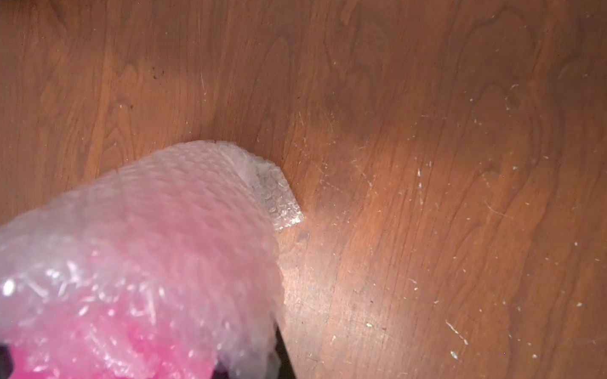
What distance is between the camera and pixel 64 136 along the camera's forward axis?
232 millimetres

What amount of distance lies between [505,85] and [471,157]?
0.05 metres

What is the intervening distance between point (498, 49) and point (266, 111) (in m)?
0.16

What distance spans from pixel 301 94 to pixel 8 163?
0.973 ft

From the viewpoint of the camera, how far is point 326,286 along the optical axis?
0.761 ft

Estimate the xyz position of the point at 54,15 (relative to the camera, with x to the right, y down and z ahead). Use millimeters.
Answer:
(-230, -150, 219)

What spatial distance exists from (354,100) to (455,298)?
5.81 inches

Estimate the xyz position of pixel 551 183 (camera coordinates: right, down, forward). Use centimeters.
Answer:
(15.6, -0.5, 21.3)

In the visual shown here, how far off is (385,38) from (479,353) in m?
0.22

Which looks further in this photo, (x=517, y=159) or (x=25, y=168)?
(x=25, y=168)

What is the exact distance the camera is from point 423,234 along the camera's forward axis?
0.22 meters

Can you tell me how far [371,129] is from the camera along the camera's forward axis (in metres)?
0.22

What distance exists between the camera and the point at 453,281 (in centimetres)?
22.5

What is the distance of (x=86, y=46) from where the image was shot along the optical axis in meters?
0.22

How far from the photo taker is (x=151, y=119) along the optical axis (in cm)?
22.5

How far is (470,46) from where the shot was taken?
20.6 cm

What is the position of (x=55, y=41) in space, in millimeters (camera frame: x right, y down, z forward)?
(-231, -128, 222)

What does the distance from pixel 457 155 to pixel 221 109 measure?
0.17 m

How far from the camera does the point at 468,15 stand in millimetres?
203
